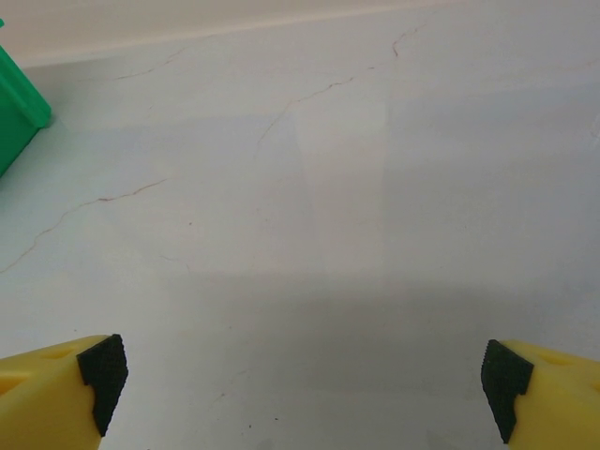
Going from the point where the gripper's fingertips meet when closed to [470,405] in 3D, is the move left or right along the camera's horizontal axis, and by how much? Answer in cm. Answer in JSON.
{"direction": "right", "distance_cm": 6.4}

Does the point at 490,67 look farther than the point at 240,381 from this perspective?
Yes

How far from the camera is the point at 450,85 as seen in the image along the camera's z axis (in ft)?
0.867

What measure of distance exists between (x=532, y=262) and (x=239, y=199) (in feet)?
0.527

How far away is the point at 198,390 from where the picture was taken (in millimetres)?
160

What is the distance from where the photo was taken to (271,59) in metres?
0.331

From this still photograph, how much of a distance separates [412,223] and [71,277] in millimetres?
195

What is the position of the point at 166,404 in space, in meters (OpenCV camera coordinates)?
(-0.057, 0.078, 0.159)

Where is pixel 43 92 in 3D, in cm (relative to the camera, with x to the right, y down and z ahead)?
(-25.8, -13.4, 36.9)

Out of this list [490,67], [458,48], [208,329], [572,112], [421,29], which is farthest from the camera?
[421,29]

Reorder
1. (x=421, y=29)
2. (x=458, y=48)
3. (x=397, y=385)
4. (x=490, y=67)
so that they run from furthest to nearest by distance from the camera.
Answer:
(x=421, y=29), (x=458, y=48), (x=490, y=67), (x=397, y=385)

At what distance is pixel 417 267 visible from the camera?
0.180 metres

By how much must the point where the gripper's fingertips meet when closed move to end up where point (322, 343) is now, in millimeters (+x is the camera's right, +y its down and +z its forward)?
(9, 19, 70)

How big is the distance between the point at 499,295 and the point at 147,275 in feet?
0.585

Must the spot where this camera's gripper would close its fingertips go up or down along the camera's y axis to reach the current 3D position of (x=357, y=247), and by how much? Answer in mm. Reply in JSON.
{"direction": "up", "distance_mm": 22}

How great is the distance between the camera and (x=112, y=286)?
0.203 m

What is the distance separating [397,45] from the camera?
0.311m

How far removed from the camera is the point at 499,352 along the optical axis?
87mm

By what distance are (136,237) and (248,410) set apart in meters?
0.126

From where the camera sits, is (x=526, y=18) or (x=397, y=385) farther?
(x=526, y=18)

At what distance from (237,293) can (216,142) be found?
5.08 inches

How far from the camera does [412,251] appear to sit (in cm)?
18.6

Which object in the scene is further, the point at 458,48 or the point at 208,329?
the point at 458,48

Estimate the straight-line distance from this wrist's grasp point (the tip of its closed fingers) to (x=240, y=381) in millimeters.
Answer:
79

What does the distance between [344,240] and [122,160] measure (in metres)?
0.183

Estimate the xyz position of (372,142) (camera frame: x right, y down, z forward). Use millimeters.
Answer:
(49, -54, 241)

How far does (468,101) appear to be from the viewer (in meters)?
0.250
